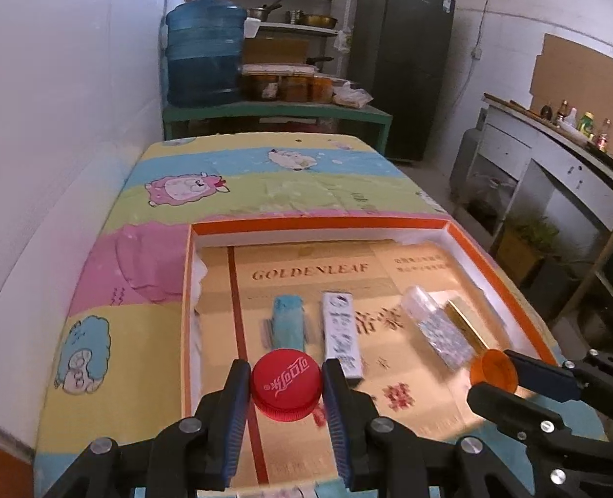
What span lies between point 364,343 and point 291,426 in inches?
3.41

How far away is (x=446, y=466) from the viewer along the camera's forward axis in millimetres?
58

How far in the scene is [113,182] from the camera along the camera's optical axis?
0.373 m

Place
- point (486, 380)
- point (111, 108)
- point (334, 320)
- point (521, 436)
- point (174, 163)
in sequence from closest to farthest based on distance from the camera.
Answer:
point (521, 436)
point (486, 380)
point (334, 320)
point (111, 108)
point (174, 163)

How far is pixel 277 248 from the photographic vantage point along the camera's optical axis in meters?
0.302

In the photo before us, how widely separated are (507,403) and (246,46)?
116.2 centimetres

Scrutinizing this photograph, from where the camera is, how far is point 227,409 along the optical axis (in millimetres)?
80

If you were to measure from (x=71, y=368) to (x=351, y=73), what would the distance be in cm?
230.4

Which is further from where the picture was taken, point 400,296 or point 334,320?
point 400,296

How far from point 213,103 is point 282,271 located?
0.836 metres

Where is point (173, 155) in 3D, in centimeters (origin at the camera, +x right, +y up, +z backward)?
(-24.6, 18.6, -51.1)

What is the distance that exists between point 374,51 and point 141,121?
67.81 inches

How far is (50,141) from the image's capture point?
0.188 metres

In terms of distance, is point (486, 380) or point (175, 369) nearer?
point (486, 380)

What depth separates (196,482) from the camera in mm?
56

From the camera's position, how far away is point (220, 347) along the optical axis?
0.658 ft

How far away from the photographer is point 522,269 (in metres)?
1.098

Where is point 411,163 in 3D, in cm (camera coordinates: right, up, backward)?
(85.8, 71.3, -228.6)

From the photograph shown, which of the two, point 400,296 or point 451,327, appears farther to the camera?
point 400,296

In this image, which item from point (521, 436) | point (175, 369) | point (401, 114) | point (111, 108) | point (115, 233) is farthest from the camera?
point (401, 114)

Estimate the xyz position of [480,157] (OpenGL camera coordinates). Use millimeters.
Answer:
(896, 498, -1315)

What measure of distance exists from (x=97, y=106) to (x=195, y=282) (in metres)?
0.297

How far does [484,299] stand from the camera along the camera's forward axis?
281 mm
